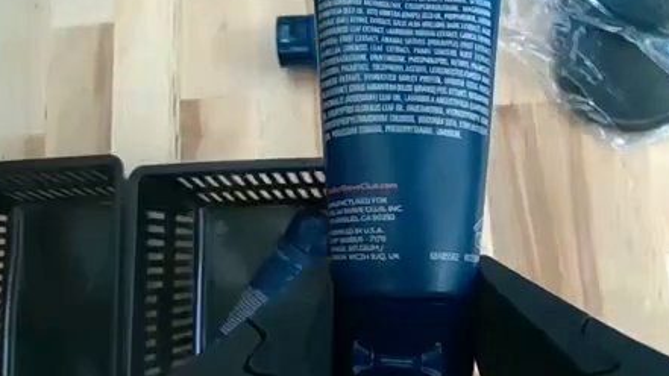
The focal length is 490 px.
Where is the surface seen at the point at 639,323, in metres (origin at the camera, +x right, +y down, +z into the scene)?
(0.155, 0.069, 0.241)

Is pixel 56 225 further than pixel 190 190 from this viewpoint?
Yes

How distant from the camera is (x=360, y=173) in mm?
89

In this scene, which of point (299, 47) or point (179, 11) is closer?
point (299, 47)

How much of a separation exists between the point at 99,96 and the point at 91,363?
0.157m

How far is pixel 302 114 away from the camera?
0.287 meters

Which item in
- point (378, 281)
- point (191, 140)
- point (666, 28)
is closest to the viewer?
point (378, 281)

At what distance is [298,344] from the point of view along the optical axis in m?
0.067

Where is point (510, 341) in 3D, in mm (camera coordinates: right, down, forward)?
(28, 25, 78)

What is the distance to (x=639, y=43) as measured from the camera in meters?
0.243

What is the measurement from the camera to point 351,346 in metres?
0.090

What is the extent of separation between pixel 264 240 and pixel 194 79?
0.108 metres

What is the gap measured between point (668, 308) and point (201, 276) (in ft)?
0.807

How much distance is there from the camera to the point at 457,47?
0.284ft

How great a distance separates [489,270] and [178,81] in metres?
0.256

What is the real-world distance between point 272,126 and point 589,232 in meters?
0.184

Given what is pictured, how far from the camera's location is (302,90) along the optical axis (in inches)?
11.41

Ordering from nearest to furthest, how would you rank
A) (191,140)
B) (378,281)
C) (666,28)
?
(378,281) < (666,28) < (191,140)

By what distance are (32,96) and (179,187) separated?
0.470 feet

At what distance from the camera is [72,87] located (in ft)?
1.026

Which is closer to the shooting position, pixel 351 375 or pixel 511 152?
pixel 351 375

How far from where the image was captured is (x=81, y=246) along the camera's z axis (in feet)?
0.962

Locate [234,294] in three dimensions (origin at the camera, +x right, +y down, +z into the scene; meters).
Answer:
(-0.054, 0.058, 0.272)
